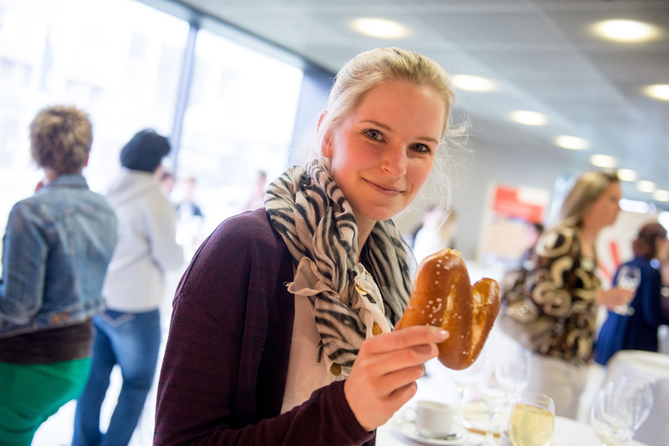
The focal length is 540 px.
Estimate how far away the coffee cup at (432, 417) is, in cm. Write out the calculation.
Edge pixels: (414, 420), (453, 420)
Physical size ≈ 10.1 cm
Apparent size = 453 - 414 = 39 px
Depth = focal length · physical size / apparent size = 540 · 10.1 / 39 = 139.8 cm
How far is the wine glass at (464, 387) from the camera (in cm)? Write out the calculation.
Edge pixels: (484, 357), (460, 417)
Physical size ≈ 18.5 cm
Apparent size = √((484 - 460)² + (417 - 357)²) = 65 px
Depth = focal length · physical size / apparent size = 540 · 18.5 / 65 = 153.7 cm
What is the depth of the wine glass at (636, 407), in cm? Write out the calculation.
Edge pixels: (608, 380), (639, 427)
Physical size ≈ 15.3 cm
Apparent size = √((639 - 608)² + (427 - 380)²) = 56 px
Depth = focal length · physical size / apparent size = 540 · 15.3 / 56 = 147.5 cm
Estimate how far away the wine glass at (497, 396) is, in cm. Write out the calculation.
Edge pixels: (530, 359), (486, 441)
Physical size ≈ 25.6 cm
Apparent size = √((530 - 486)² + (441 - 359)²) = 93 px
Depth = focal length · physical size / apparent size = 540 · 25.6 / 93 = 148.6 cm
